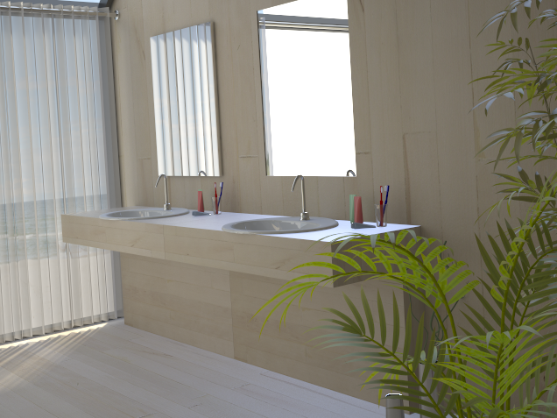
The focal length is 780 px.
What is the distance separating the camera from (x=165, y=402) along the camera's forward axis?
3593mm

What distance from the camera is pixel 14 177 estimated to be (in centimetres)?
472

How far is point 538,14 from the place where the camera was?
2805mm

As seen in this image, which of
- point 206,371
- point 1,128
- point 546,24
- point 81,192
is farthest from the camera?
point 81,192

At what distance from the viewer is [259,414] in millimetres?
3386

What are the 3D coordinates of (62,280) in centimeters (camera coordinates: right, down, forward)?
(-139, 46, 496)

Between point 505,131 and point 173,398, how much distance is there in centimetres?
218

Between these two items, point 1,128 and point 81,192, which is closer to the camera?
point 1,128

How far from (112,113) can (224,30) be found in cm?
124

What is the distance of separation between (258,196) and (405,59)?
1213 mm

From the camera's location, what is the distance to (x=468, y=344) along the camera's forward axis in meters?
3.21

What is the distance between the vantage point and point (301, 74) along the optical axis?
3791mm

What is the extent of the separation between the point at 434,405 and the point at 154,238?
8.03ft

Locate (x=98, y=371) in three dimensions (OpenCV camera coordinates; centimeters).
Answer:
(-95, 86, 413)

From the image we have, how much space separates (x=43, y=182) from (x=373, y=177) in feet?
7.53

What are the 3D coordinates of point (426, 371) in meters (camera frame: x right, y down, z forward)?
(0.33, 0.36, 1.78)

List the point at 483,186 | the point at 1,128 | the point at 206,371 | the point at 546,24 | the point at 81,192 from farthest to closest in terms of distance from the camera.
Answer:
1. the point at 81,192
2. the point at 1,128
3. the point at 206,371
4. the point at 483,186
5. the point at 546,24

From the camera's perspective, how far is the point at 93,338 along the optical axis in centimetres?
481

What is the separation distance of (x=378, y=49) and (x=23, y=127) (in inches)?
95.8

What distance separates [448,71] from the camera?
123 inches

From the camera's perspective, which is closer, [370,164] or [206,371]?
[370,164]

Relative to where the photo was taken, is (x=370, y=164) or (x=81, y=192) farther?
(x=81, y=192)

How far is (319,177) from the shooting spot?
12.4ft
